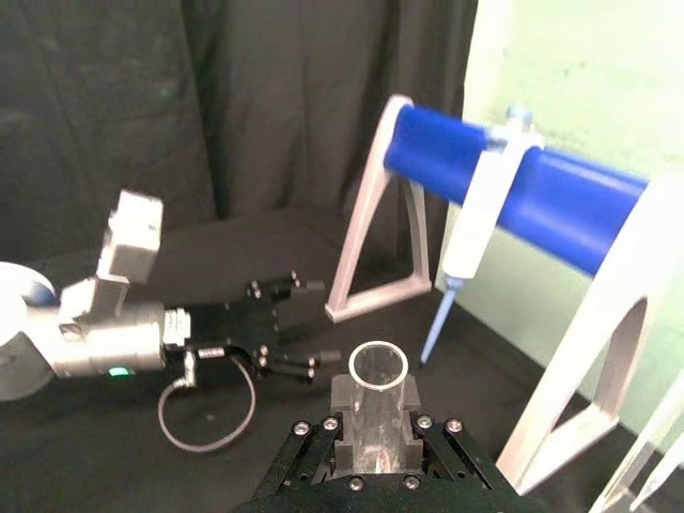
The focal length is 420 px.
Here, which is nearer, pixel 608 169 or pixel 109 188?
pixel 608 169

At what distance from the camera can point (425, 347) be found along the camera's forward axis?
15.96 inches

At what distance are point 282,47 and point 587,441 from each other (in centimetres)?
67.9

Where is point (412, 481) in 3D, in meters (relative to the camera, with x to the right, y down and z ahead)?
(0.017, 0.054, 0.100)

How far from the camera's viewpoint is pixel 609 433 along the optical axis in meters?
0.421

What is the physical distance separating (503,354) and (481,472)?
432mm

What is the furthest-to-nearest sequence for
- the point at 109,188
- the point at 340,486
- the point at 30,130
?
the point at 109,188, the point at 30,130, the point at 340,486

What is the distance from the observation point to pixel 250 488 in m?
0.362

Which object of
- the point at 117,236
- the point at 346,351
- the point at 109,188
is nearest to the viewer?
the point at 117,236

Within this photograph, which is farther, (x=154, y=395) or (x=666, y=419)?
(x=154, y=395)

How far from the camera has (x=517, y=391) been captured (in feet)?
1.526

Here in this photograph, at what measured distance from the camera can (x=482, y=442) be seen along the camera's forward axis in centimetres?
41.1

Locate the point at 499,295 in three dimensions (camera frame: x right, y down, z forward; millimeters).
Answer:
(341, 82, 906)

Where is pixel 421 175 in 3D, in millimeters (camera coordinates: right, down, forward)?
(82, -83, 428)

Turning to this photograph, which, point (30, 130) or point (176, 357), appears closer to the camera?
point (176, 357)

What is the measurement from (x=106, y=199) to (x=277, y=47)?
1.212ft

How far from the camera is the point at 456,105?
31.01 inches

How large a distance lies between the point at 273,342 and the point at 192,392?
14.4 cm

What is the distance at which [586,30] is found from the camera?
0.634 meters

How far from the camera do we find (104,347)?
32.6cm

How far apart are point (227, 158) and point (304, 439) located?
0.689m

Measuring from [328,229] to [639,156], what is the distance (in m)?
0.496

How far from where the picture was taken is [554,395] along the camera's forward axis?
31.1cm
